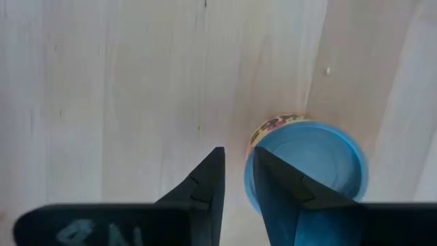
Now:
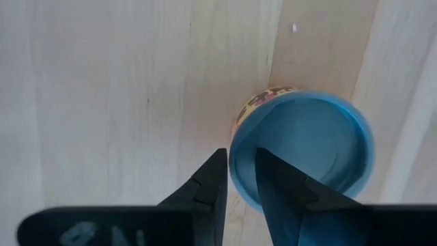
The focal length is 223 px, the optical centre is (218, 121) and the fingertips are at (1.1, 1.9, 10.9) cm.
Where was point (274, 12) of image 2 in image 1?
[310, 58]
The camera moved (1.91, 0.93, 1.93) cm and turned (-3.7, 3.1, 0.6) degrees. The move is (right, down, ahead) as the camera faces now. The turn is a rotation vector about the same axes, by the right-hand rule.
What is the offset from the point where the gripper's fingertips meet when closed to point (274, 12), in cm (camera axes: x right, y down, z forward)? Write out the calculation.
Match in image 1: (310, 58)
Lens distortion: small
Without the rotation = (310, 58) rotated by (3.7, -3.1, -0.6) degrees = (297, 43)
Parallax in y = 43 − 12 = 31 px
Pixels from centre = 43 − 121 = -78 px
Depth = (focal length × move down − pixels from centre × move ahead) ÷ parallax = (223 × 0.93 − (-78) × 1.93) ÷ 31 = (207.39 − (-150.54)) ÷ 31 = 357.93 ÷ 31 = 11.5 cm
Right of the camera = (x − centre x) × depth ÷ focal length = (274 − 218) × 11.5 ÷ 223 = 2.9 cm
Down from the camera = (y − centre y) × depth ÷ focal length = (12 − 121) × 11.5 ÷ 223 = -5.6 cm
From the fingertips = (right, down, depth) − fingertips = (2.9, -5.6, 11.5) − (1.1, 1.9, 10.9) = (1.8, -7.5, 0.6) cm
Between the fingers? no
